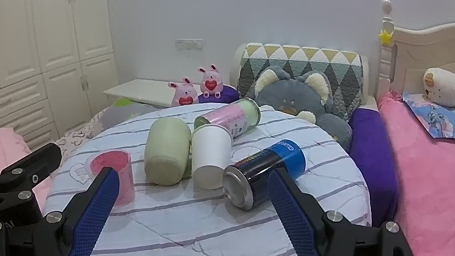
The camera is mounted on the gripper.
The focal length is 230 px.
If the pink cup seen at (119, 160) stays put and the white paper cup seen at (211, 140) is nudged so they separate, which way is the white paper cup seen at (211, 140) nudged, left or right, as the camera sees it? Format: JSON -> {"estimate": "right"}
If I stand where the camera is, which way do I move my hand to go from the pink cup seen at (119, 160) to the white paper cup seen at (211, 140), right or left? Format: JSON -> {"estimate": "right"}
